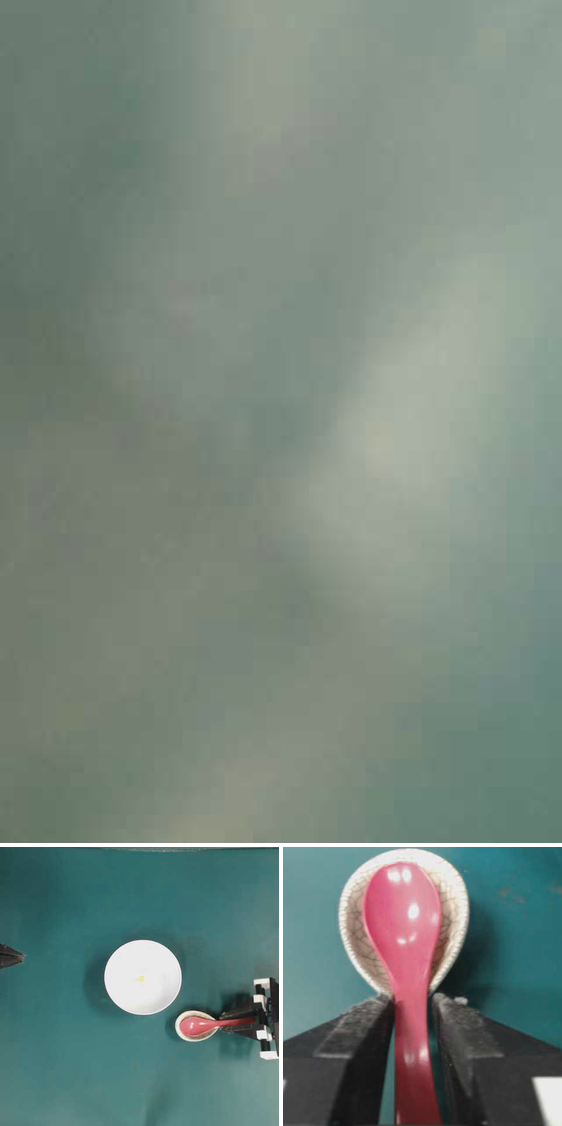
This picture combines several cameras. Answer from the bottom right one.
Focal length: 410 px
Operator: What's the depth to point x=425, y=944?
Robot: 18.9 cm.
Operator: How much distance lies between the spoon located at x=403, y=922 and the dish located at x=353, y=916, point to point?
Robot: It comes to 2.5 cm.
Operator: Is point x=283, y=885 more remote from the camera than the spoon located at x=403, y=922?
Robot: yes
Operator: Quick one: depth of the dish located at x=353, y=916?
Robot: Around 20.0 cm.
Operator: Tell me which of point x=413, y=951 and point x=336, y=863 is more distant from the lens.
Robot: Point x=336, y=863, by depth.
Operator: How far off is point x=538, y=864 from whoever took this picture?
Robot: Close to 24.1 cm.
